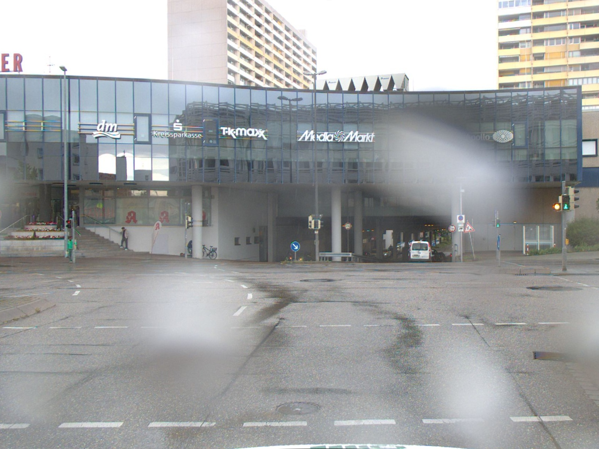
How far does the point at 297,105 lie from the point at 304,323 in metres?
38.0

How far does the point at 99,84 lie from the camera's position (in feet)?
141

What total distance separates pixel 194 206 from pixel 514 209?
28.2 metres

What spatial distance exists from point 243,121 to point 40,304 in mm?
35250

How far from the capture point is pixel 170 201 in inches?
1927

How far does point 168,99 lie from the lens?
43.7 m

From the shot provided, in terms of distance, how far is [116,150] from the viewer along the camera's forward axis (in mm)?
43060

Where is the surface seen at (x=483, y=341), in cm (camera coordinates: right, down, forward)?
(243, 147, 786)

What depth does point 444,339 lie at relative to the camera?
26.6ft

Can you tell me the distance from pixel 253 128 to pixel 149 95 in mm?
7690

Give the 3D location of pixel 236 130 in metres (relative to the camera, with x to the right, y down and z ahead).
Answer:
(-4.68, -6.62, 45.06)

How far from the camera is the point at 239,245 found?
5387 cm

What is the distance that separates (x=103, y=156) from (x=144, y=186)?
589cm

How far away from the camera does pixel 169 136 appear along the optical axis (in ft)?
143

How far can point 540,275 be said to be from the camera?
2020 cm

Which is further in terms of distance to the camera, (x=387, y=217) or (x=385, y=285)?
(x=387, y=217)

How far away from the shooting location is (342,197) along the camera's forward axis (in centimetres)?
5883

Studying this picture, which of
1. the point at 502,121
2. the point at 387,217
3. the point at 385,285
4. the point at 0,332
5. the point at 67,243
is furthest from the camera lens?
the point at 387,217

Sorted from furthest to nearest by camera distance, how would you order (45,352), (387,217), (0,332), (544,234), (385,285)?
(387,217) > (544,234) > (385,285) > (0,332) > (45,352)

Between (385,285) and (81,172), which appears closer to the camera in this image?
(385,285)

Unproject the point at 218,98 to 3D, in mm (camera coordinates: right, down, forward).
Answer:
(-6001, -8844, 44912)

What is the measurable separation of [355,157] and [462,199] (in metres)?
12.8

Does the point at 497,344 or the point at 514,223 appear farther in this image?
the point at 514,223
